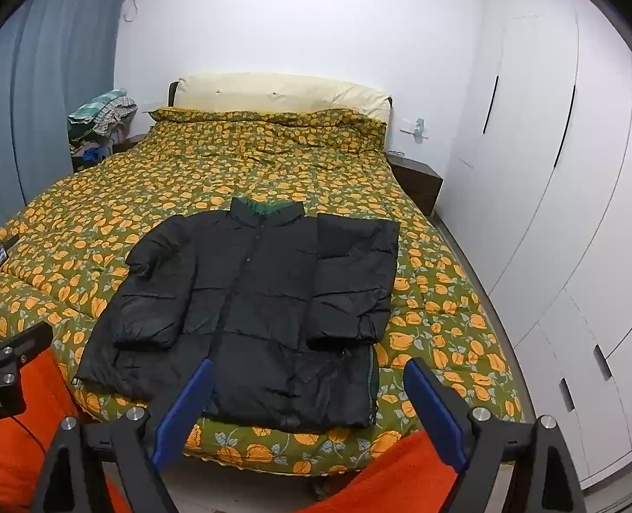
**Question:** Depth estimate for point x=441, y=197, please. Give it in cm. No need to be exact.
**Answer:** It's roughly 211 cm from the lens.

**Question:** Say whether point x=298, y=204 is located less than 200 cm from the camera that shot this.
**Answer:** Yes

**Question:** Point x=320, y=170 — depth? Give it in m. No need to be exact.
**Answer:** The depth is 1.27 m.

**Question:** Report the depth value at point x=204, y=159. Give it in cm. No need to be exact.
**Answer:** About 122 cm.

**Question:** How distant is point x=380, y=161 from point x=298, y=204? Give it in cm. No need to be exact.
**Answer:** Somewhere around 100 cm.

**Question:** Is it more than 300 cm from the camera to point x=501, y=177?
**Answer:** No

